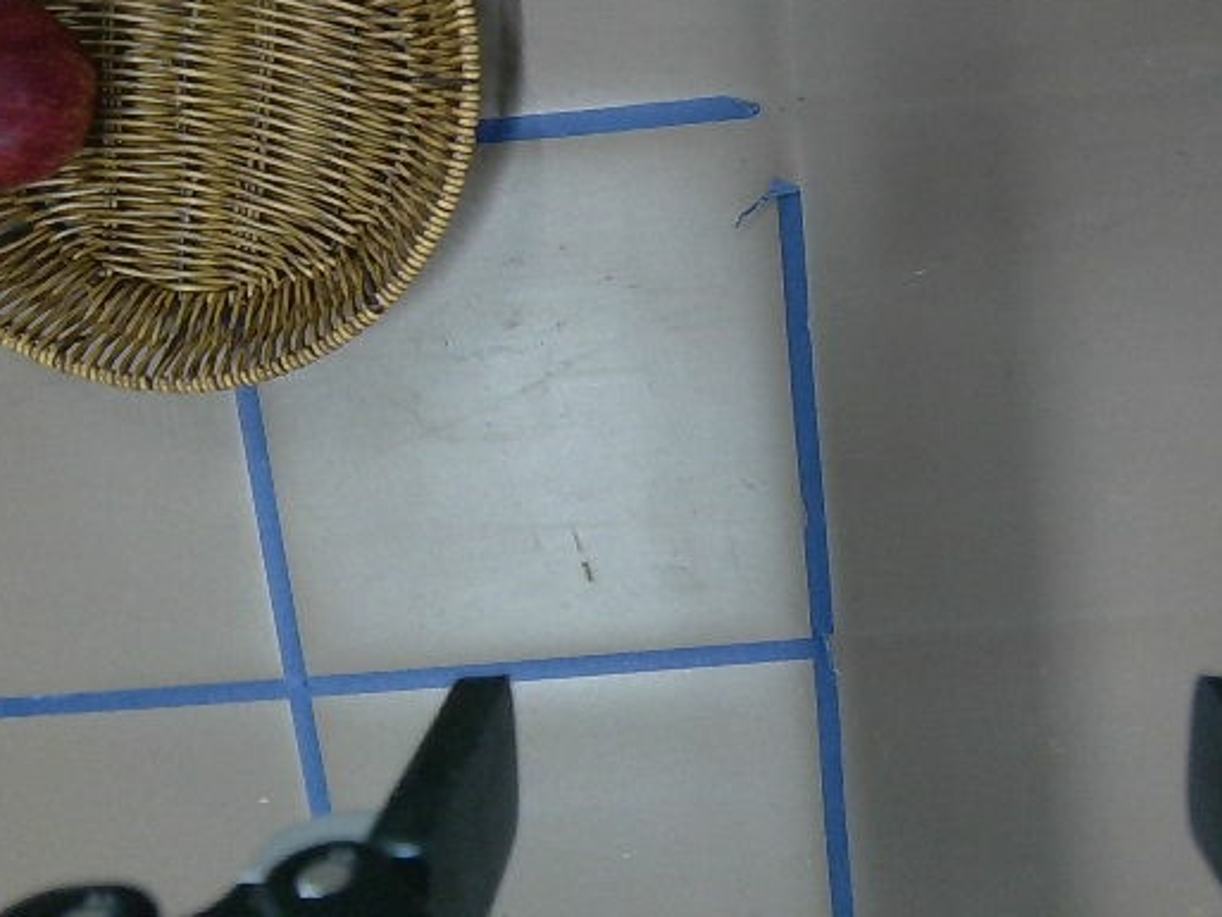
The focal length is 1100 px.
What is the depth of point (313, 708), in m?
0.497
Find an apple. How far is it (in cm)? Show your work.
Position in the image: (29, 70)
Edge pixels: (33, 1), (33, 182)
Apparent size = 182 - 1 = 181 px
Real size ≈ 6.5 cm
Depth = focal length * real size / apparent size = 1100 * 6.5 / 181 = 39.5 cm
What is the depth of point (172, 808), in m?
0.507
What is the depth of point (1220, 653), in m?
0.486
